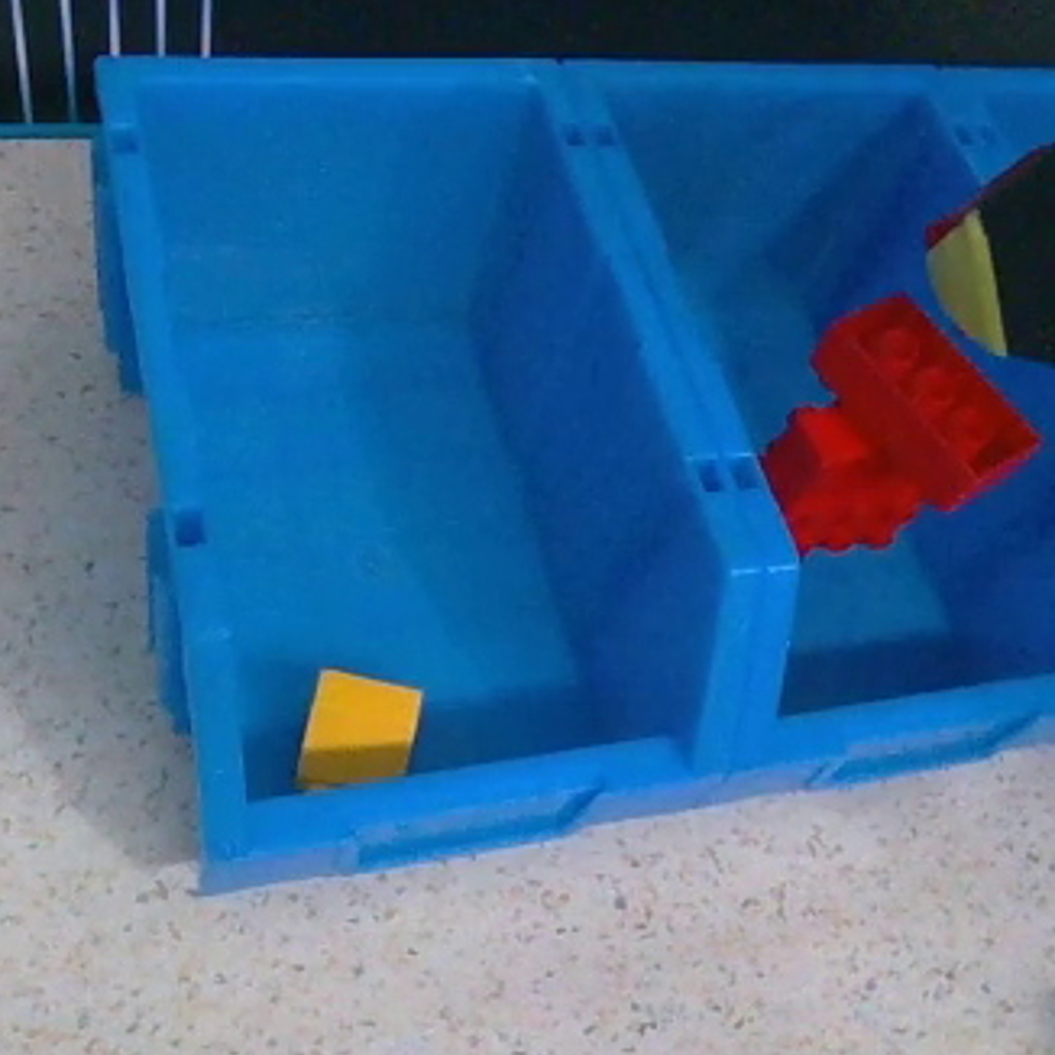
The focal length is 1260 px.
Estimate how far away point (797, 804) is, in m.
0.43
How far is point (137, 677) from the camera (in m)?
0.41
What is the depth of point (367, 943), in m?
0.38
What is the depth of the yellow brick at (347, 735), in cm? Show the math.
True size ≈ 3.3 cm
Edge pixels: (304, 726), (412, 750)
Size in pixels = √((412 - 304)² + (750 - 726)²) = 111 px
Depth = focal length × true size / size in pixels = 1260 × 3.3 / 111 = 37.5 cm
